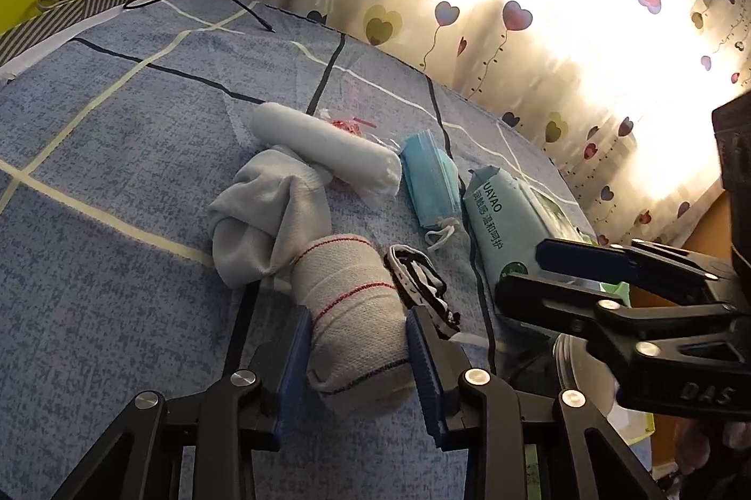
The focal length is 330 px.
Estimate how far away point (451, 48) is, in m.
0.52
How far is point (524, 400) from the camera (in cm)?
6.9
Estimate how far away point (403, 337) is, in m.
0.11
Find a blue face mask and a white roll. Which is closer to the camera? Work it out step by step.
Blue face mask: at (430, 173), depth ≈ 25.4 cm
White roll: at (359, 161), depth ≈ 17.5 cm
Depths: 17.5 < 25.4
Answer: white roll
